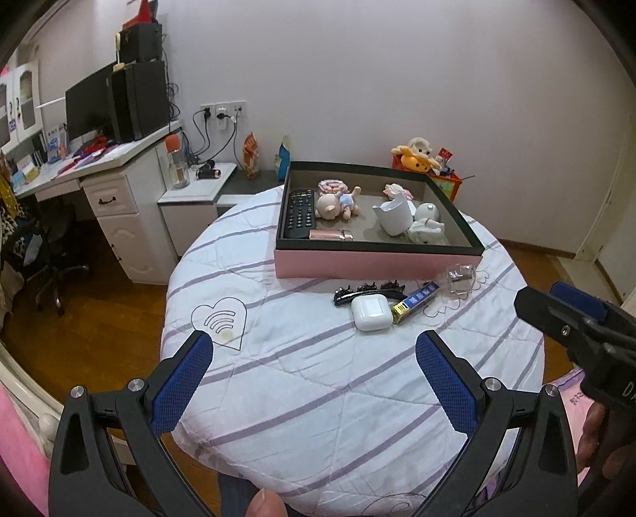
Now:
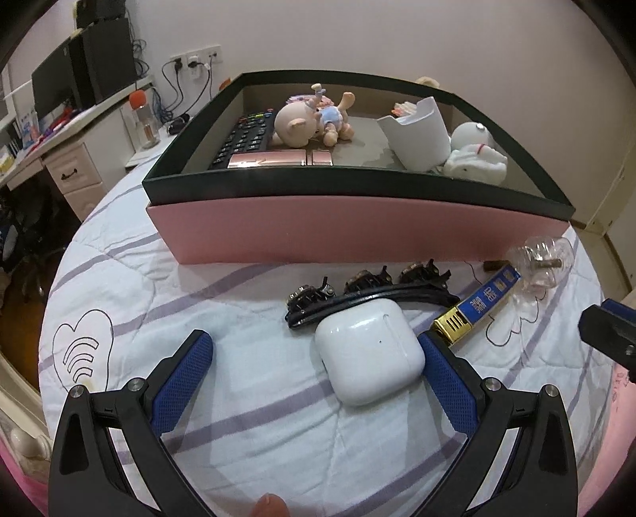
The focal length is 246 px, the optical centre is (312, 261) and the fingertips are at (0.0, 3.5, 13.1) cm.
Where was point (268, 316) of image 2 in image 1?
[325, 299]
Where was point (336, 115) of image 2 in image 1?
[350, 201]
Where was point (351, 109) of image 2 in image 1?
[358, 194]
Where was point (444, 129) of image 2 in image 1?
[410, 209]
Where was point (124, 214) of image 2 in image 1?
[231, 249]
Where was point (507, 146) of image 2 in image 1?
[451, 212]
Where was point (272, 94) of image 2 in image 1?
[308, 177]
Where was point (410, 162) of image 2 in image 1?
[389, 230]
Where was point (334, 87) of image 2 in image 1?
[347, 175]
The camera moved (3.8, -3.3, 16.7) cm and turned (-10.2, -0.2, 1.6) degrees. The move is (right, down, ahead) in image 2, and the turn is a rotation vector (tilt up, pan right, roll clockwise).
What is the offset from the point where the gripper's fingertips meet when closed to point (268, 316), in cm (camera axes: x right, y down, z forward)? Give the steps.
In image 1: (325, 299)
Lens distortion: small
Corrected for the turn = (325, 299) rotated by (10.2, 0.2, -1.6) degrees = (326, 255)
Disparity in y = 255 − 316 = -61 px
Pixels from centre = 255 − 261 = -6 px
Depth = (focal length × move down − pixels from centre × move ahead) ÷ disparity = (246 × (-3.3) − (-6) × 16.7) ÷ (-61) = (-811.8 − (-100.2)) ÷ (-61) = -711.6 ÷ (-61) = 11.7 cm
Right of the camera = (x − centre x) × depth ÷ focal length = (268 − 312) × 11.7 ÷ 246 = -2.1 cm
Down from the camera = (y − centre y) × depth ÷ focal length = (316 − 261) × 11.7 ÷ 246 = 2.6 cm
Offset = (right, down, depth) − fingertips = (-2.1, 2.6, 11.7) − (0.0, 3.5, 13.1) = (-2.1, -0.9, -1.4) cm
If I closed now, would that point be between the fingertips? maybe
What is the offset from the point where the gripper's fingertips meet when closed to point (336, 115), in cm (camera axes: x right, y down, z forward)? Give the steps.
In image 1: (350, 201)
Lens distortion: too large to triangulate
Depth ≈ 18.9 cm
Right of the camera ≈ 2.2 cm
Down from the camera ≈ -12.9 cm
Offset = (right, down, depth) − fingertips = (2.2, -12.9, 18.9) − (0.0, 3.5, 13.1) = (2.2, -16.4, 5.8) cm
If I closed now, would that point be between the fingertips? no
